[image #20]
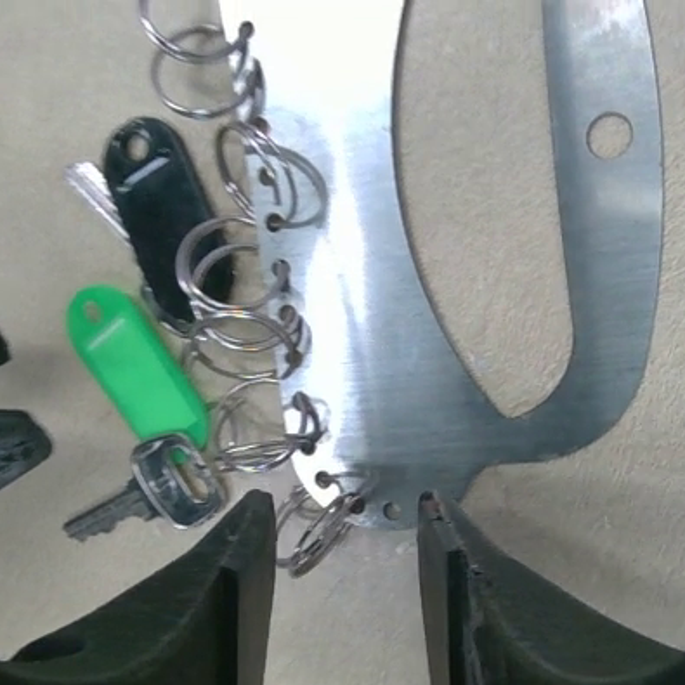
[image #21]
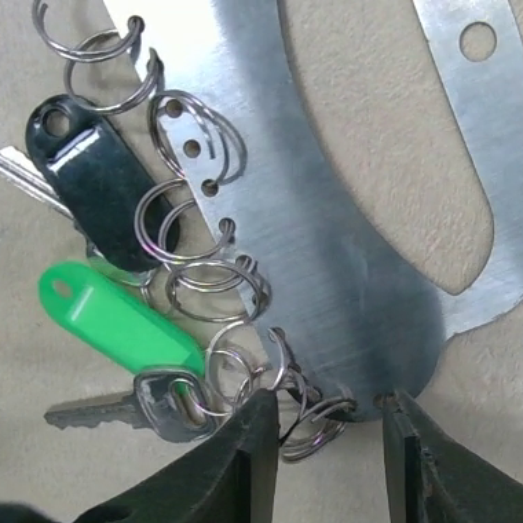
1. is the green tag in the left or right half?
left
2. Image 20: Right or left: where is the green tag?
left
